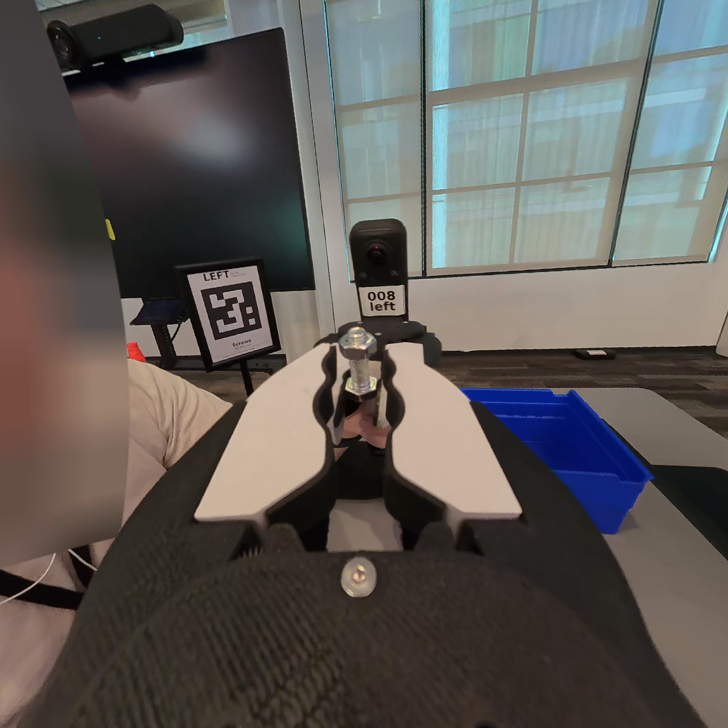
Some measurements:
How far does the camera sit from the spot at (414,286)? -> About 2.85 meters
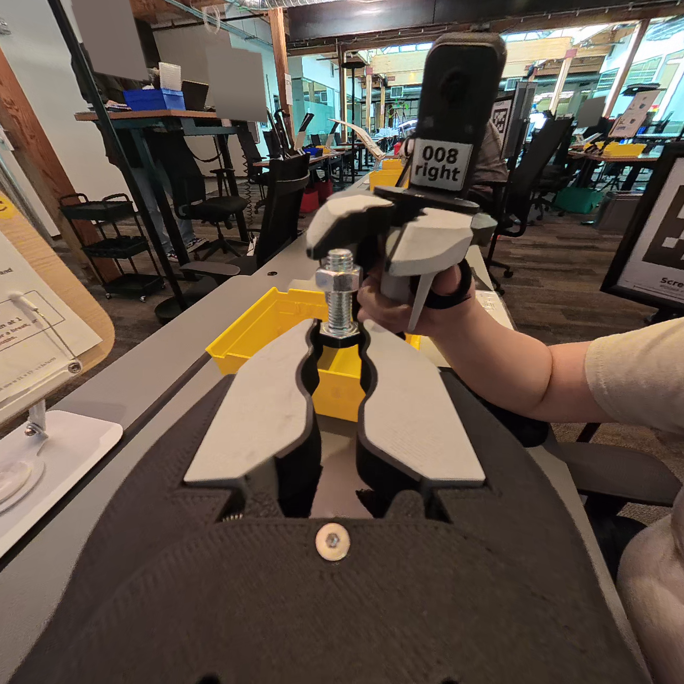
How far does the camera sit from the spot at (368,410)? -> About 0.08 meters
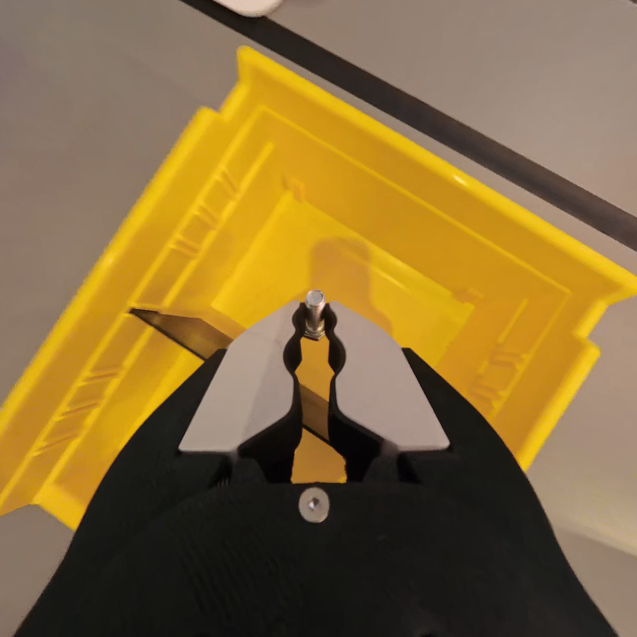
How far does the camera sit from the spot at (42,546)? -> About 0.23 meters
